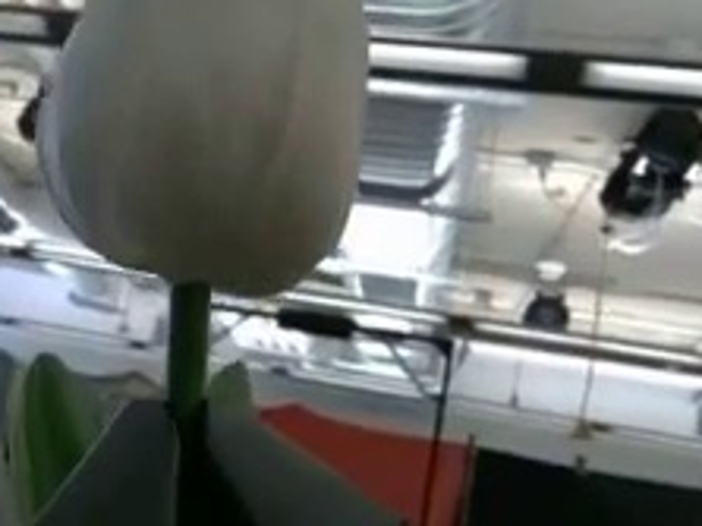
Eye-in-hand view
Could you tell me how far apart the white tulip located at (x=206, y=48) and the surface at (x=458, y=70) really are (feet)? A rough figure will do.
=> Estimated: 8 feet.
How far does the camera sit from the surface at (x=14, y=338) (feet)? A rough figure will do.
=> I'd say 17 feet.
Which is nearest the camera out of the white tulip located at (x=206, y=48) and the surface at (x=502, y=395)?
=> The white tulip located at (x=206, y=48) is nearer the lens.
